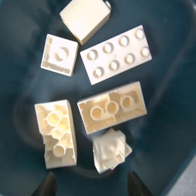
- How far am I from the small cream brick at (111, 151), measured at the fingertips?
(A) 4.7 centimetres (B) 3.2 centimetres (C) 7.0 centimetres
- A
